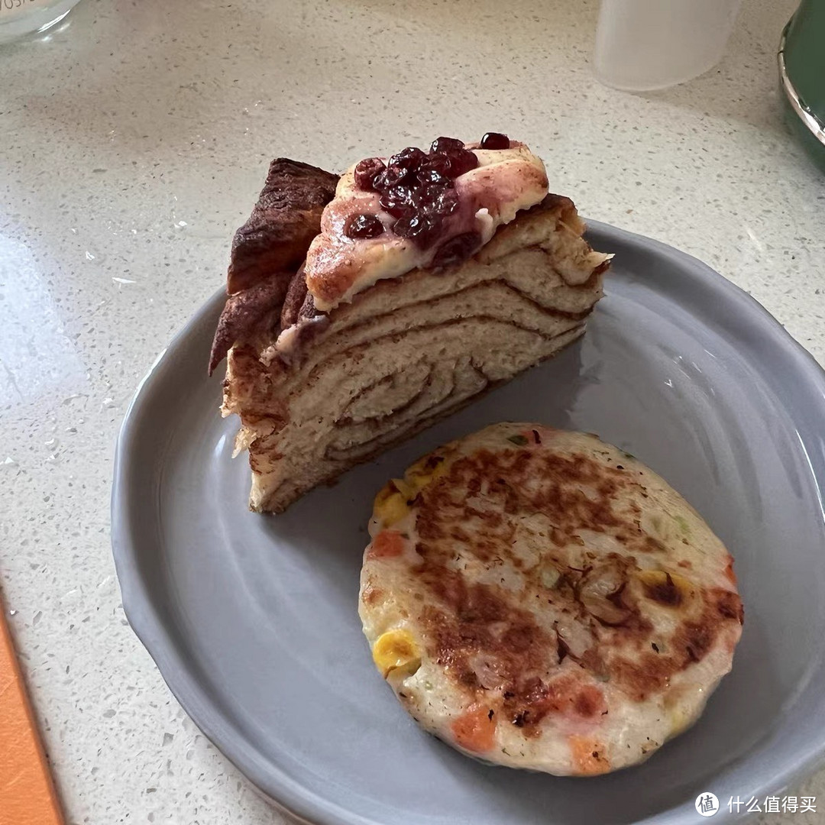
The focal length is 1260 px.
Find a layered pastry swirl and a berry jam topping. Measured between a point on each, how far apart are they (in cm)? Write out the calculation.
Layered pastry swirl: pixel (391, 301), depth ≈ 31.9 cm
Berry jam topping: pixel (422, 193), depth ≈ 30.8 cm
Offset in the image plane ≈ 2.7 cm
Depth offset = 31.9 - 30.8 = 1.1 cm
Distance = sqrt(offset in the image plane^2 + depth offset^2) = sqrt(2.7^2 + 1.1^2) = 2.9 cm
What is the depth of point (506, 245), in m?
0.328
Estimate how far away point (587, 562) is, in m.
0.301
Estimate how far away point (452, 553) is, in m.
0.306
